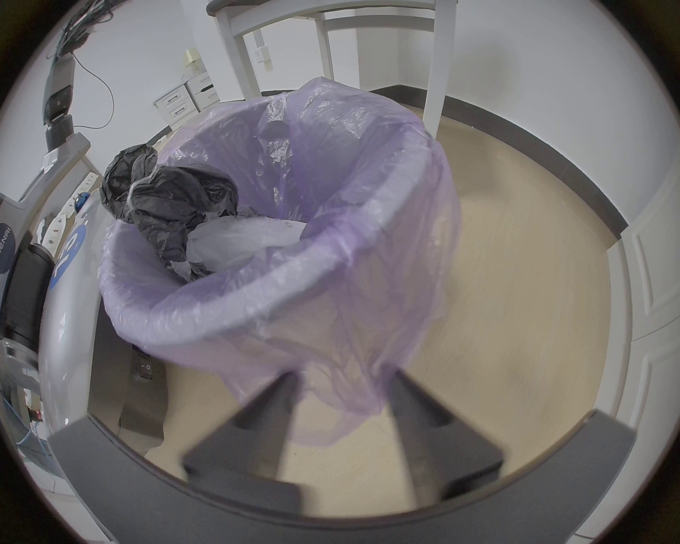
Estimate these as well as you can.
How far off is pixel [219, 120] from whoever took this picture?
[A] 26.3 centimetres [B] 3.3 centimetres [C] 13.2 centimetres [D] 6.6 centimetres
C

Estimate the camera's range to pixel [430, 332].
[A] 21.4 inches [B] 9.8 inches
B

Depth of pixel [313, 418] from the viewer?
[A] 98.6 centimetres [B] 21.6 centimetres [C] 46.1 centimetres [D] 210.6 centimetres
B

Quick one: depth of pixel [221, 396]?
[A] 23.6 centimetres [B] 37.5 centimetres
A

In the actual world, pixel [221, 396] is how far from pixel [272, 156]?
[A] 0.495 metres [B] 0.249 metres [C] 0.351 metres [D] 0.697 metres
C

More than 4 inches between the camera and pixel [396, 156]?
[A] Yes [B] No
B

